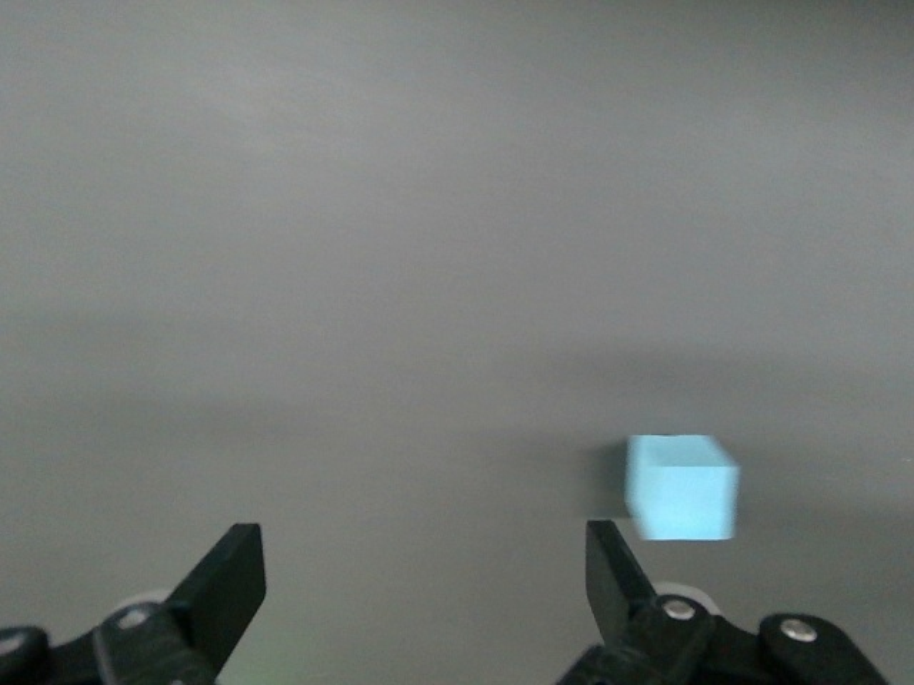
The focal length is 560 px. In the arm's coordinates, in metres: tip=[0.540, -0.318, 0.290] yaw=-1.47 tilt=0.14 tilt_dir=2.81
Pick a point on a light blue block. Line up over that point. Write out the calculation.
Light blue block: at (680, 478)
Going straight down, the gripper lands at: (469, 347)
Error right in the picture: about 0.155 m
Error up in the picture: about -0.086 m
Picture right, in the arm's axes = (cos(yaw), sin(yaw)) = (cos(-1.47), sin(-1.47)) = (0.101, -0.995)
Picture up, in the arm's axes = (-sin(yaw), cos(yaw)) = (0.995, 0.101)
Move = error right * picture right + error up * picture up = 0.155 * (0.101, -0.995) + (-0.086) * (0.995, 0.101) = (-0.070, -0.163) m
New position = tip + move = (0.540, -0.318) + (-0.070, -0.163) = (0.470, -0.481) m
Length of the move = sqrt((-0.070)^2 + (-0.163)^2) = 0.177 m
Lined up to begin with (within 0.02 m)? 0.177 >= 0.02, so no
